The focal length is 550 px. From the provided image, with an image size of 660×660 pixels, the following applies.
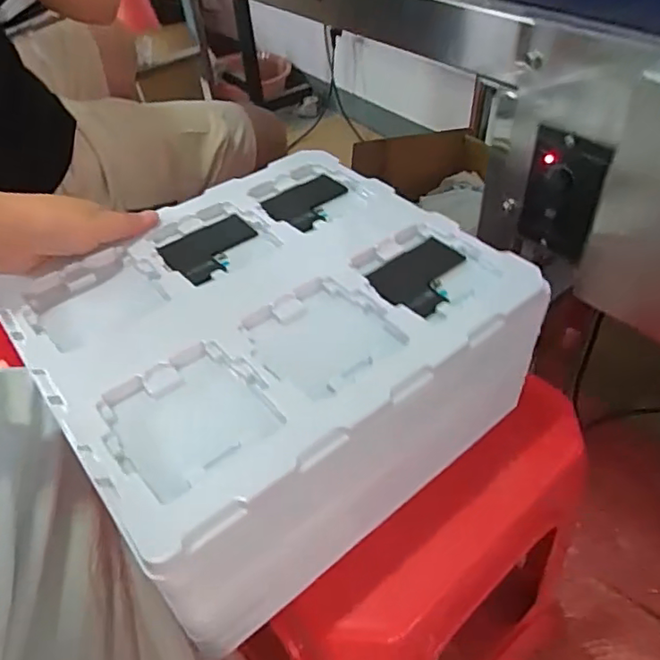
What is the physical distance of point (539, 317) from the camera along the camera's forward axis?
0.408m

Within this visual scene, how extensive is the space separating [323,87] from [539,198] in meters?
1.676

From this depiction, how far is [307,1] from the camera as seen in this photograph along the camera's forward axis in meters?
0.552

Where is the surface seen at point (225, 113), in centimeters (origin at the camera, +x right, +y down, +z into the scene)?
(-15.3, -31.8, 81.1)

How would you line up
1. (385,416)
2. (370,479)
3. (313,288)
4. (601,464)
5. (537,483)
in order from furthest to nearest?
(601,464), (537,483), (313,288), (370,479), (385,416)

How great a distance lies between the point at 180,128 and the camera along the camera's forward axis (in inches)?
29.74

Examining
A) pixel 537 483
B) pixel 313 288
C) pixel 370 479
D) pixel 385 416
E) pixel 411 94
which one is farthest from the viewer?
pixel 411 94

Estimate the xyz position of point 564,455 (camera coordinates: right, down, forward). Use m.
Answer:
(0.197, 0.105, 0.463)

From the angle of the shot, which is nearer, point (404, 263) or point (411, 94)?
point (404, 263)

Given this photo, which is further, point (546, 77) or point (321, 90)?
point (321, 90)

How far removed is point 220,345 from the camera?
1.186 feet

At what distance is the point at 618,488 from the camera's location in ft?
2.945

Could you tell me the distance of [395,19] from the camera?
1.532 feet

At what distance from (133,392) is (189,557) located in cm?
11.7

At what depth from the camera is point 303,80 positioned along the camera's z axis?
2023 mm

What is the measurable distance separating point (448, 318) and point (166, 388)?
0.190m

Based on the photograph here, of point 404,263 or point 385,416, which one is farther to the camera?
point 404,263

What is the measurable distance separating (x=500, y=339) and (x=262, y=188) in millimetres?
253

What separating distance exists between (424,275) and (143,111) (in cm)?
52.2

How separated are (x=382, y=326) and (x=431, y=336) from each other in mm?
34

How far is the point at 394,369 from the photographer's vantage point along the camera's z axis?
0.342 m

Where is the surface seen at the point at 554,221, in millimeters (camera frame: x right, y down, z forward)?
(177, -86, 436)

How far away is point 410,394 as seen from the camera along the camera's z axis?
0.337 meters
